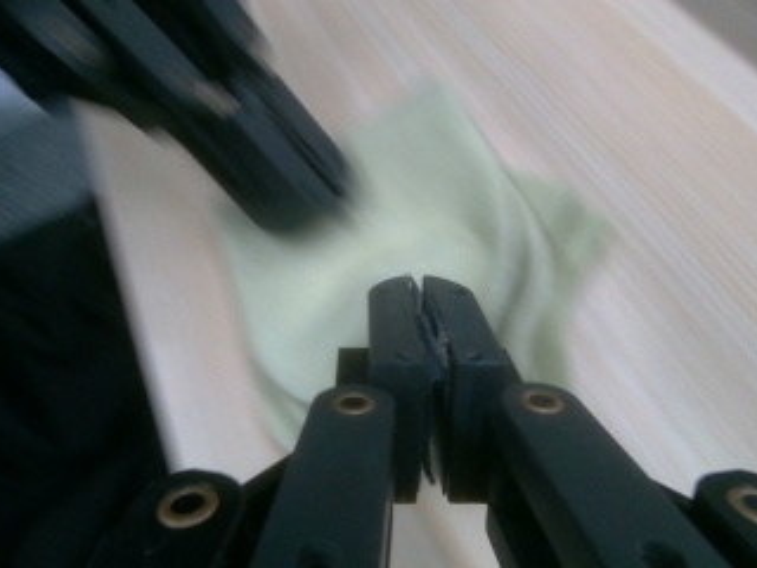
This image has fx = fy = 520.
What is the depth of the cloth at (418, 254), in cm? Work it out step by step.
True size ≈ 10.2 cm
Endpoints: (241, 300), (588, 212)
Apparent size = √((588 − 241)² + (300 − 212)²) = 358 px
Distance = focal length × true size ÷ apparent size = 520 × 10.2 ÷ 358 = 14.8 cm
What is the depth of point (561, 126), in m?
0.161
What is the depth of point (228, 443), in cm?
13.1
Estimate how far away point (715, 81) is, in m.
0.161
